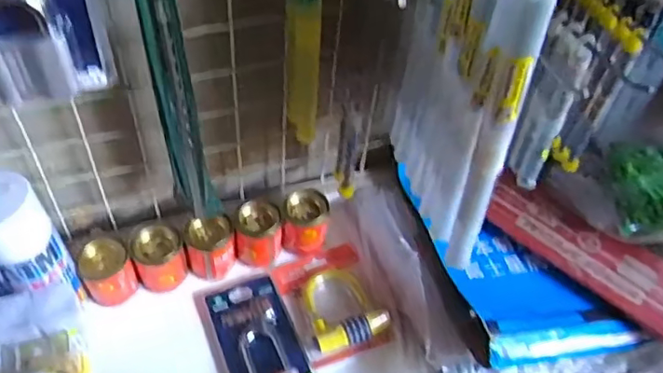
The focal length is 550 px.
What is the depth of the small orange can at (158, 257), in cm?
62.9
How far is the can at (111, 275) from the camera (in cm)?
61.2
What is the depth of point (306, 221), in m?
0.645
